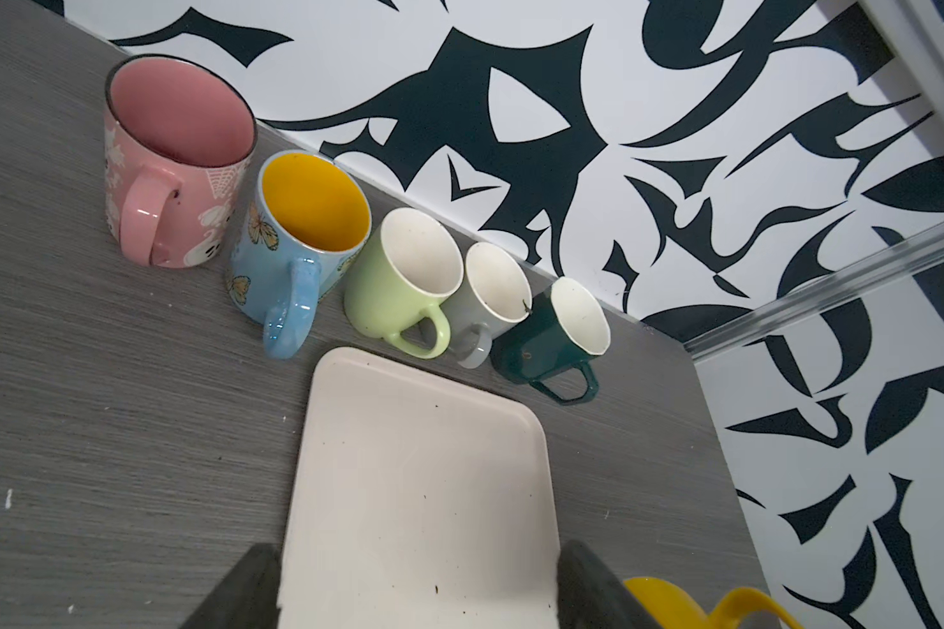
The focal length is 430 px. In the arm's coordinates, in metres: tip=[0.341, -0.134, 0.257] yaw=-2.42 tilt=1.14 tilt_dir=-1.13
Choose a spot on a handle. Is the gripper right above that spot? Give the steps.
Handle: pixel (290, 318)
Where the gripper would land: (204, 615)
Error right in the image ≈ -0.002 m
Error up in the image ≈ 0.151 m
Image right, in the arm's axes = (cos(yaw), sin(yaw)) = (cos(-2.42), sin(-2.42)) = (-0.751, -0.661)
Image up, in the arm's axes = (-sin(yaw), cos(yaw)) = (0.661, -0.751)
Move = error right · image right + error up · image up = -0.002 · (-0.751, -0.661) + 0.151 · (0.661, -0.751) = (0.101, -0.112) m
Goal = tip + move = (0.341, -0.134) + (0.101, -0.112) = (0.442, -0.246) m
Distance to move = √(0.101² + (-0.112)²) = 0.151 m
Lined up (within 0.02 m)? 0.151 ≥ 0.02, so no
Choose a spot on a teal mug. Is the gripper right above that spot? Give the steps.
Teal mug: pixel (562, 336)
Where the gripper would land: (204, 615)
Error right in the image ≈ 0.251 m
Error up in the image ≈ 0.212 m
Image right, in the arm's axes = (cos(yaw), sin(yaw)) = (cos(-2.42), sin(-2.42)) = (-0.751, -0.661)
Image up, in the arm's axes = (-sin(yaw), cos(yaw)) = (0.661, -0.751)
Move = error right · image right + error up · image up = 0.251 · (-0.751, -0.661) + 0.212 · (0.661, -0.751) = (-0.048, -0.325) m
Goal = tip + move = (0.341, -0.134) + (-0.048, -0.325) = (0.293, -0.459) m
Distance to move = √((-0.048)² + (-0.325)²) = 0.329 m
Lined up (within 0.02 m)? 0.329 ≥ 0.02, so no
